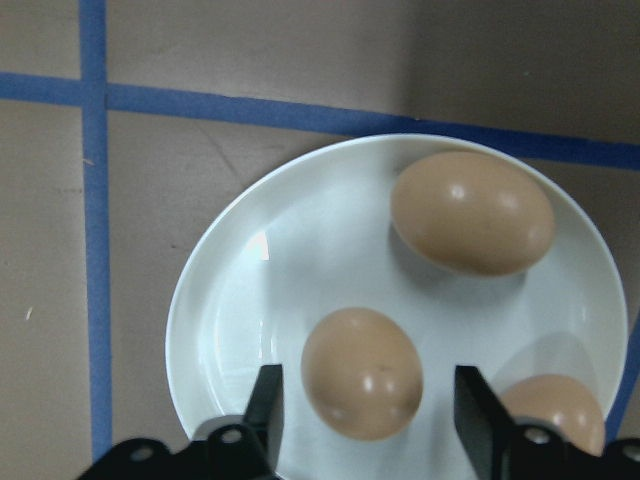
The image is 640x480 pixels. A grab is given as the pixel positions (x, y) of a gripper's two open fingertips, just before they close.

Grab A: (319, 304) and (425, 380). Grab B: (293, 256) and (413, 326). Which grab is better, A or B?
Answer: A

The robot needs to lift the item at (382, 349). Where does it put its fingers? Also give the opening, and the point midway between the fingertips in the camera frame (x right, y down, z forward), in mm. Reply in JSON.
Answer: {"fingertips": [[274, 368], [444, 349]], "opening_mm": 69, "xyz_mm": [14, 48, 188]}

